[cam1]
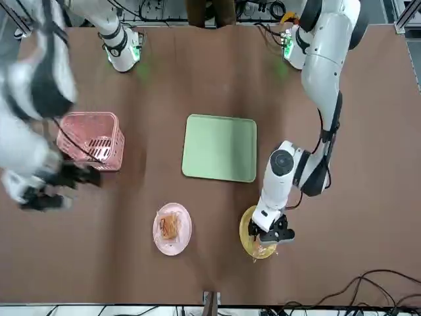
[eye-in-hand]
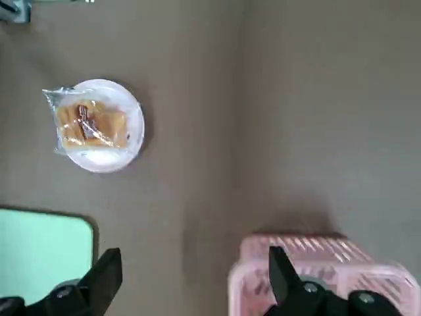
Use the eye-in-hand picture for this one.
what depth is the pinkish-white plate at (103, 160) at 0.532m
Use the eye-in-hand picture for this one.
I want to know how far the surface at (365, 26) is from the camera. 0.462m
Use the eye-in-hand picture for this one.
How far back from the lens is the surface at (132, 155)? 0.516m
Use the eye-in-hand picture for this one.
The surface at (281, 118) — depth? 0.494m
